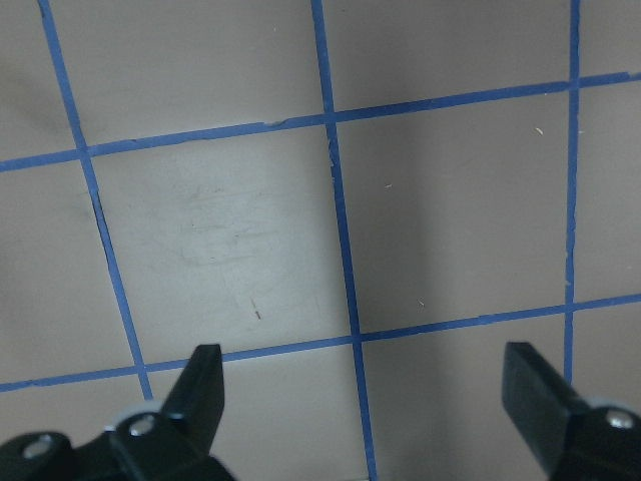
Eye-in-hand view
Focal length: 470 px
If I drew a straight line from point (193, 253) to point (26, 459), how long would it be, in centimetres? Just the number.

39.8

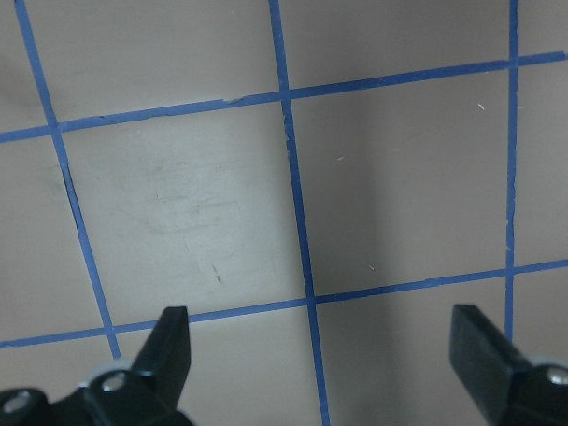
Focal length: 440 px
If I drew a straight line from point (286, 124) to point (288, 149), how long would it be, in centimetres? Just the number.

2.5

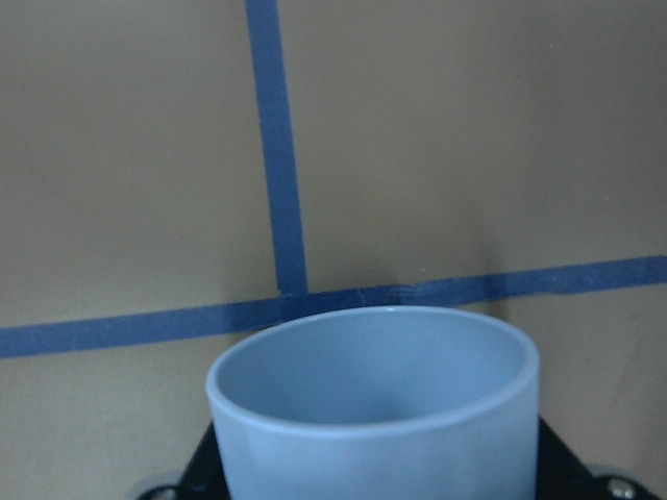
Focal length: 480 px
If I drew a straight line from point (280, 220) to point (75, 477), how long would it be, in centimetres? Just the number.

10.9

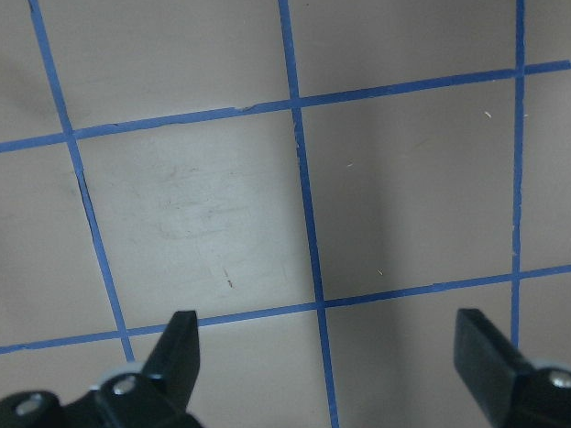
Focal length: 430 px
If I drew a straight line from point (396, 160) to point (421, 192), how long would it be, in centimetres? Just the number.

4.6

